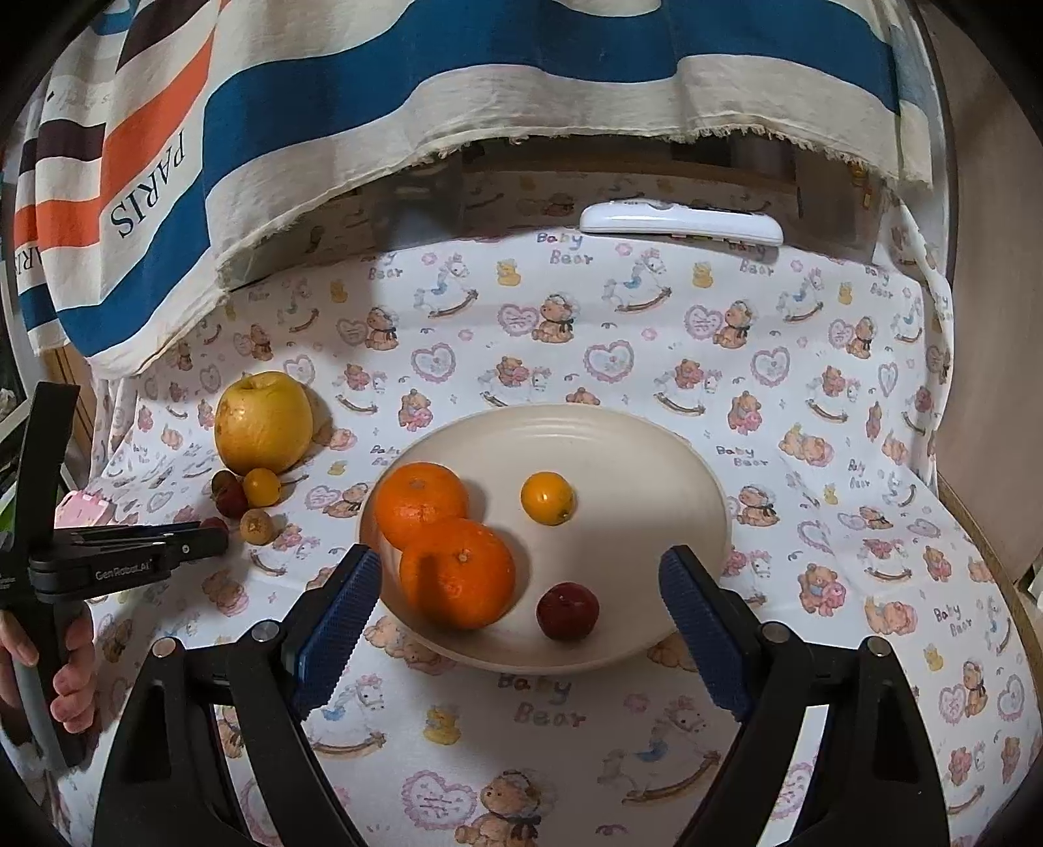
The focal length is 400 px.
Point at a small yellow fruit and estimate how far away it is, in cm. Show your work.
Location: (548, 501)
Edges: (528, 478), (568, 518)
Apparent span = √((568 − 528)² + (518 − 478)²) = 57 px
True span ≈ 3.0 cm
Distance = focal length × true span ÷ apparent span = 400 × 3.0 ÷ 57 = 21.1 cm
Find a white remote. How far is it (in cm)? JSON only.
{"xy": [643, 215], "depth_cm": 21.9}
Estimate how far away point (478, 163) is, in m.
0.328
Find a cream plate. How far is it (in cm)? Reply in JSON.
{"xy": [646, 495], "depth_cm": 22.6}
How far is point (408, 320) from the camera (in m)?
0.279
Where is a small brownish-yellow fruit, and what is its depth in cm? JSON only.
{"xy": [255, 528], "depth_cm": 20.8}
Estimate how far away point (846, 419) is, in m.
0.247
